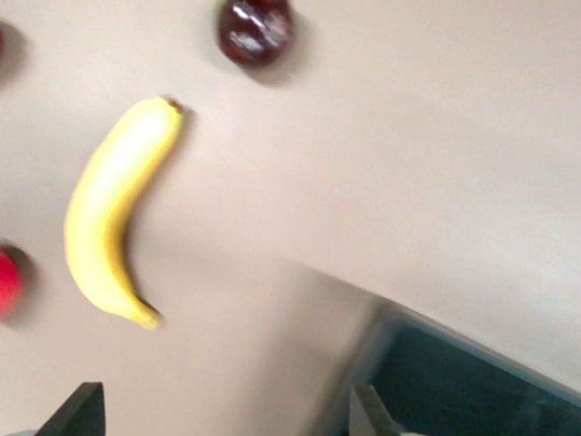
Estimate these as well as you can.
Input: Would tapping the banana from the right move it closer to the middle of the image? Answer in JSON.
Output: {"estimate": "no"}
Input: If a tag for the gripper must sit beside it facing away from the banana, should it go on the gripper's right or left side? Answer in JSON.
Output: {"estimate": "right"}
